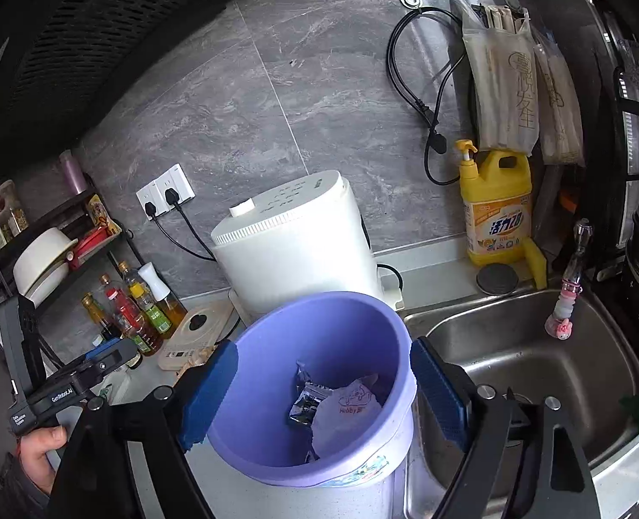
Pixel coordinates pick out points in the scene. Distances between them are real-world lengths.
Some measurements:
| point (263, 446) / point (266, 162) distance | 0.462 meters |
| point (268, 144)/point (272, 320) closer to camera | point (272, 320) |
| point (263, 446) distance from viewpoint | 0.215 meters |
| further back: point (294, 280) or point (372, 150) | point (372, 150) |
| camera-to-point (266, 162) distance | 0.473 meters |
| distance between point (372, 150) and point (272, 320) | 0.338 meters |
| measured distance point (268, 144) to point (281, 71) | 0.144 meters |
